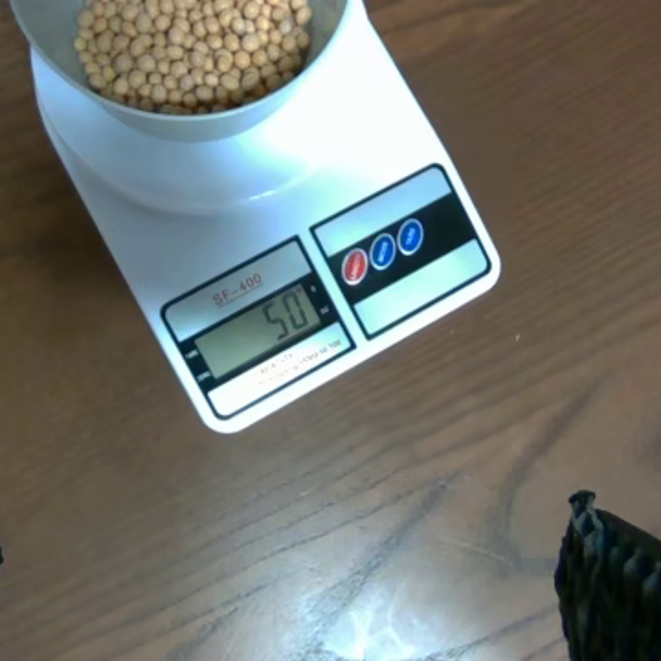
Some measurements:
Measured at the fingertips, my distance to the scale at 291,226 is 18.1 cm.
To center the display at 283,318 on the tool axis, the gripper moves 0.1 cm right and 3.6 cm down.
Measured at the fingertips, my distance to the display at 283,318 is 16.6 cm.
